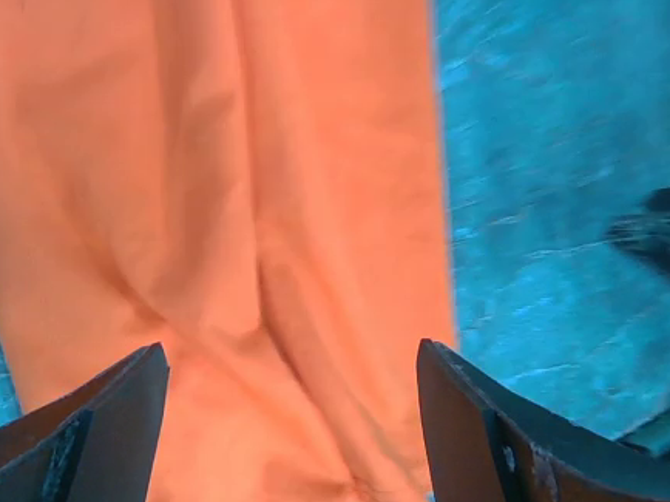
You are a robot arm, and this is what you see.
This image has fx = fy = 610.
### Do we move right or left to line up with the orange cloth located at (189, 94)?
left

### How far does the hand need to go straight ahead to be even with the orange cloth located at (189, 94)?
~0.125m

